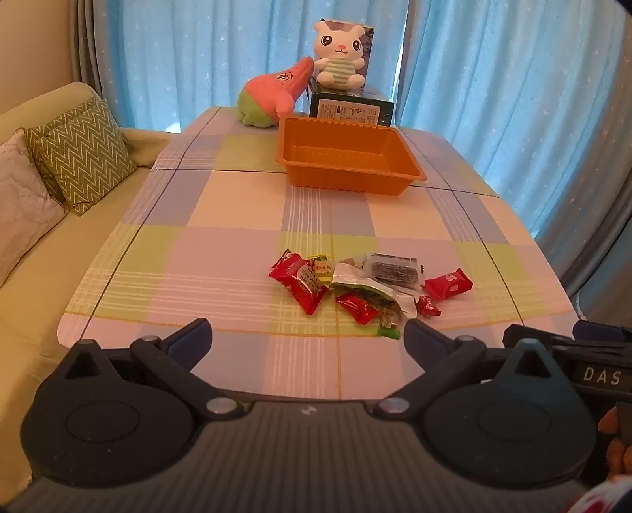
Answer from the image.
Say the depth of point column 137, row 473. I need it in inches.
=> 1.4 in
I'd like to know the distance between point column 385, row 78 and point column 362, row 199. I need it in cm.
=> 55.8 cm
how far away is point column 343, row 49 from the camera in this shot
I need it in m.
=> 0.572 m
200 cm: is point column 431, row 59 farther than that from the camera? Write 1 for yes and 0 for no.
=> 0
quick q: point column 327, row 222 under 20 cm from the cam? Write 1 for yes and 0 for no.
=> 0
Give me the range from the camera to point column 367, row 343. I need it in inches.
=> 12.4 in
